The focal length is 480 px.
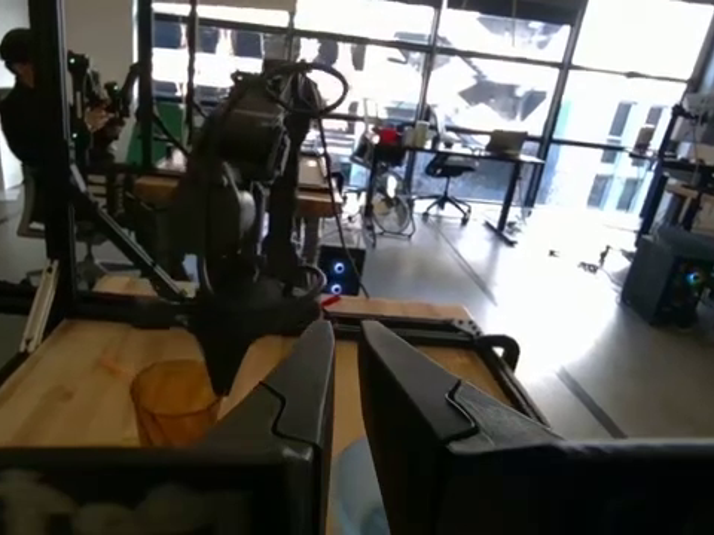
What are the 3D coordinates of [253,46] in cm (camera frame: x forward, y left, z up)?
(368.8, 80.7, 171.6)

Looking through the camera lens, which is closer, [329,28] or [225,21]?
[225,21]

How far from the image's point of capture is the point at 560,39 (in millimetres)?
4297

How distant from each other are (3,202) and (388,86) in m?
3.234

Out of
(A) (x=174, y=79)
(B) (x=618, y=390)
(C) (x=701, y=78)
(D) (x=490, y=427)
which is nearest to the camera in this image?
(D) (x=490, y=427)

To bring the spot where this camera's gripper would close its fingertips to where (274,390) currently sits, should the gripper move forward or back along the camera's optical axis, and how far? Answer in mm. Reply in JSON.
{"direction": "back", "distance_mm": 37}

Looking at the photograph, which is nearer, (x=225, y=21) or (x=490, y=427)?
(x=490, y=427)

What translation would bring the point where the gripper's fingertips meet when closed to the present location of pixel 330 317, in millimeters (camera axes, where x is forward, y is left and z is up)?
(764, 49, -71)

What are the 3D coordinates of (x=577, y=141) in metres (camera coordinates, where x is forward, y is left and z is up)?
(4.603, -1.999, 1.147)

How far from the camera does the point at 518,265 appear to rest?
12.571 ft

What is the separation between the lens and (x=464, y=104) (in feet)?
14.424

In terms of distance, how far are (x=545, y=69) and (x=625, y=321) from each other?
7.897 ft

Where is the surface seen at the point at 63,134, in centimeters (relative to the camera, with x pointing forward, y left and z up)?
(66.5, 42.9, 19.5)

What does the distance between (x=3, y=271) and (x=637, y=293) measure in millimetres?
3890

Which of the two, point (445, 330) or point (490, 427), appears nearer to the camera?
point (490, 427)

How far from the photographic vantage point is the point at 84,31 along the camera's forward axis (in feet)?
10.784

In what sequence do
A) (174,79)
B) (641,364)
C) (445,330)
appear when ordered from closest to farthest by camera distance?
(445,330) → (641,364) → (174,79)

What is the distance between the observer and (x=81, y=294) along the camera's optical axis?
0.786 meters

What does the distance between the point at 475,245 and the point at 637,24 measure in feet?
7.710

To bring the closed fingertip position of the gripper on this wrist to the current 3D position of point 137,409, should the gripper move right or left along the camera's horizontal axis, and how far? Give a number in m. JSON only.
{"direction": "left", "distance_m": 0.211}

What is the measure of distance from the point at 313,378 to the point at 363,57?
14.505 feet

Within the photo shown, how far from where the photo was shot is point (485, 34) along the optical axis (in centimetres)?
420.4

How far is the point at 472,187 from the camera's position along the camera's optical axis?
15.352 ft

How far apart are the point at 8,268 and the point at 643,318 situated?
3838mm

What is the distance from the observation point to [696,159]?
363.6cm

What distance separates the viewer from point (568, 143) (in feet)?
15.074

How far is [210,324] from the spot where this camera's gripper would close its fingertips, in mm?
351
